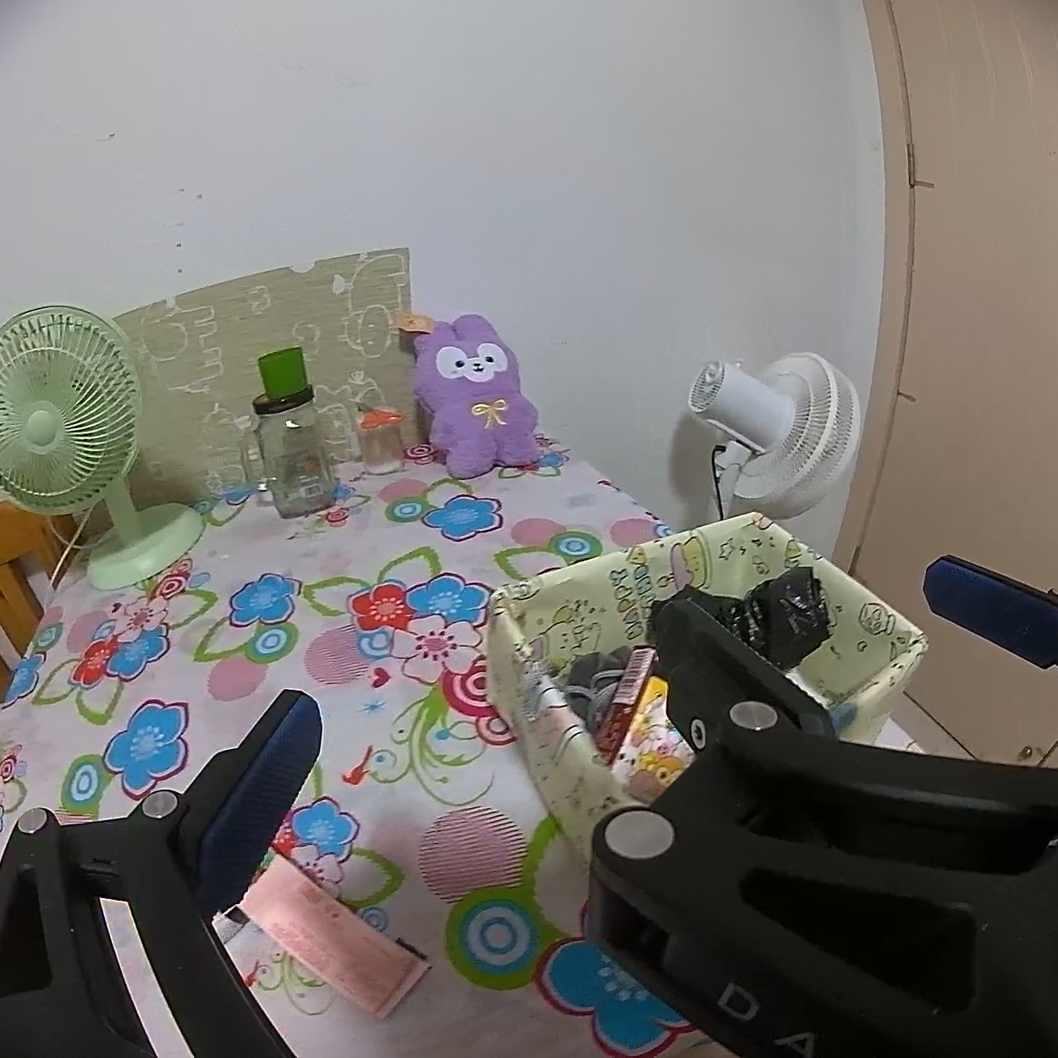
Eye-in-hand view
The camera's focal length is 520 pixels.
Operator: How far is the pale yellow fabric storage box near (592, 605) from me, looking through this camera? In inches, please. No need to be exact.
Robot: 12 inches.
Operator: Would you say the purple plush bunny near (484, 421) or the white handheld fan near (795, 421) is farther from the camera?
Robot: The white handheld fan.
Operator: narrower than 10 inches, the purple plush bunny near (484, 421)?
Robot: Yep.
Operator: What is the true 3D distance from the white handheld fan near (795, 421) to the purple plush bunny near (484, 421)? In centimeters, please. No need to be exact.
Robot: 48 centimeters.
